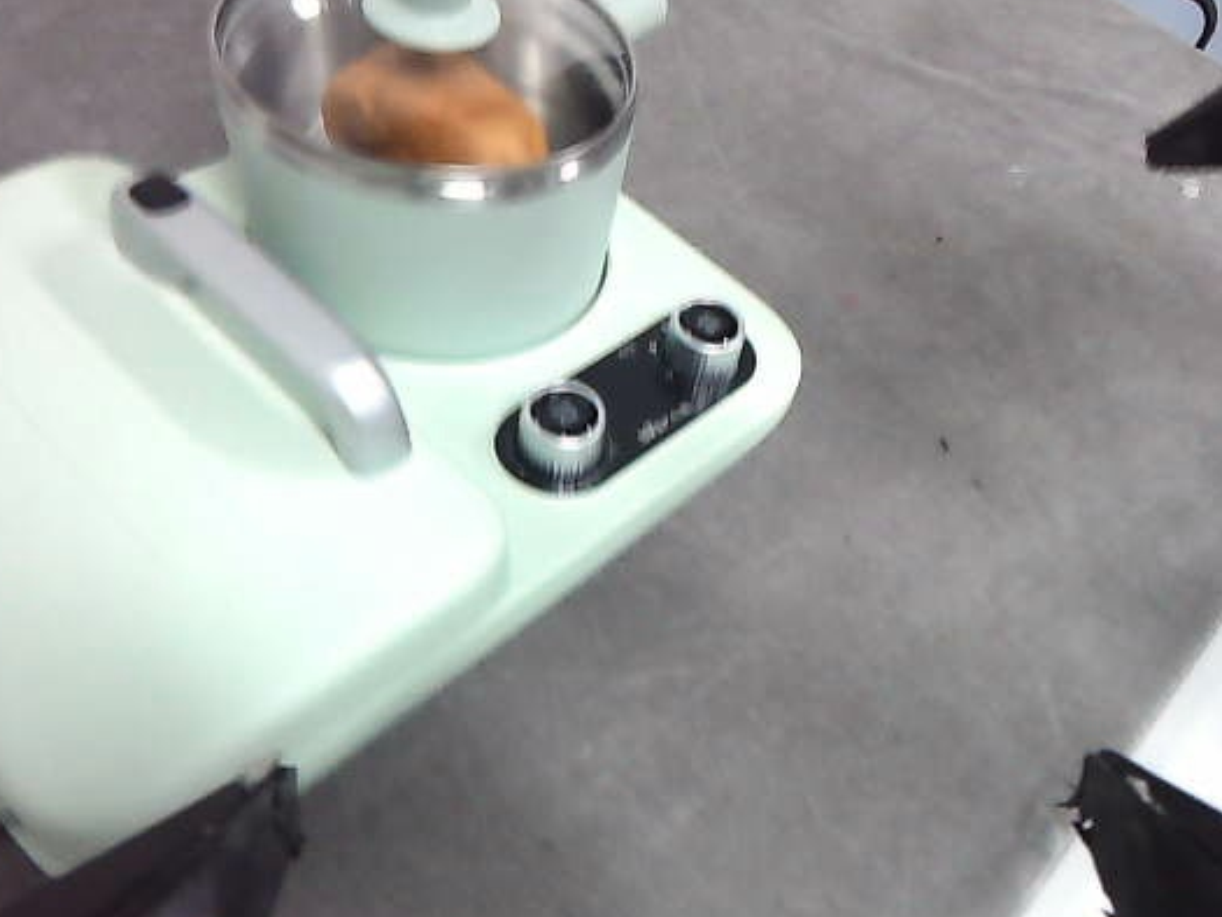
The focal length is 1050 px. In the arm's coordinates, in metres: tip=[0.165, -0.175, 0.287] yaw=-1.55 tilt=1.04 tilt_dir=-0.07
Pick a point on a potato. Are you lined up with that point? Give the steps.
Potato: pixel (429, 110)
Where the gripper would land if lowered vertically: below the picture
Offset right in the picture ≈ -0.082 m
Offset up in the picture ≈ 0.318 m
Picture right, in the arm's axes = (cos(yaw), sin(yaw)) = (cos(-1.55), sin(-1.55)) = (0.021, -1.000)
Picture up, in the arm's axes = (-sin(yaw), cos(yaw)) = (1.000, 0.021)
Move = offset right × picture right + offset up × picture up = -0.082 × (0.021, -1.000) + 0.318 × (1.000, 0.021) = (0.316, 0.089) m
Target = tip + move = (0.165, -0.175) + (0.316, 0.089) = (0.481, -0.086) m
Distance to move = √(0.316² + 0.089²) = 0.328 m
Lined up (within 0.02 m)? 0.328 ≥ 0.02, so no
